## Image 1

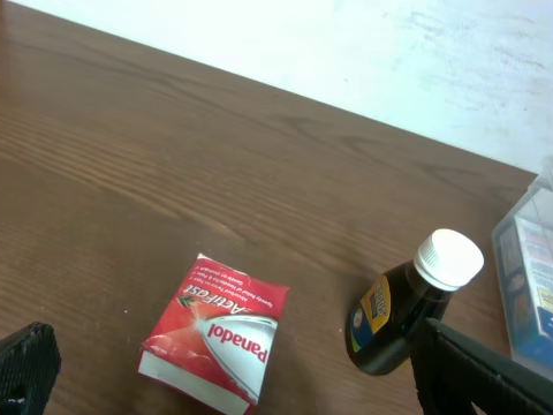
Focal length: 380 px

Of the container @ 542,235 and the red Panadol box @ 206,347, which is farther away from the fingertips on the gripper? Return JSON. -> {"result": "container"}
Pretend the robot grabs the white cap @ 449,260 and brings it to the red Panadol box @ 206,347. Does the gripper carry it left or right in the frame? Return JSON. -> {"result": "left"}
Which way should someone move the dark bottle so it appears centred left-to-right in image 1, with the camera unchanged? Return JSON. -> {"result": "left"}
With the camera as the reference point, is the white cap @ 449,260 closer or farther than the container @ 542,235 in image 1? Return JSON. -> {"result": "closer"}
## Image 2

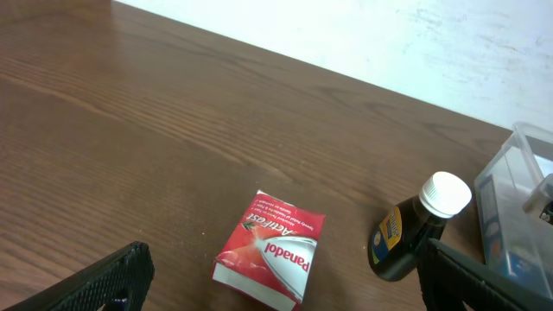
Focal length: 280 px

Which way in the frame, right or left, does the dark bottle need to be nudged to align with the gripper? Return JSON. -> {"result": "left"}
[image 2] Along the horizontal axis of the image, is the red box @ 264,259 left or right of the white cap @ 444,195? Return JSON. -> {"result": "left"}
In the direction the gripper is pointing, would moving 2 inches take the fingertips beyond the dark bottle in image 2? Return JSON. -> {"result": false}
